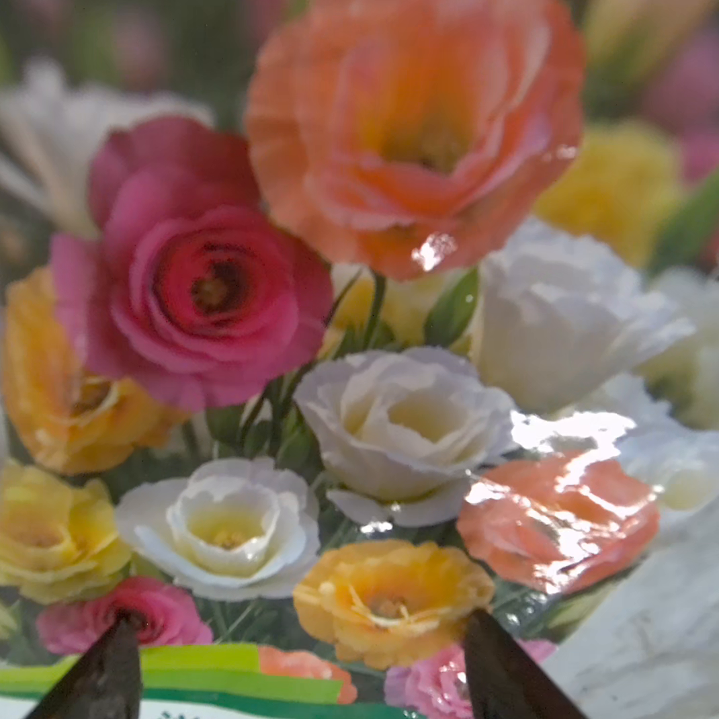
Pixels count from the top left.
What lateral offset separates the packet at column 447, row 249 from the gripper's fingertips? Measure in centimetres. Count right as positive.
+1.8

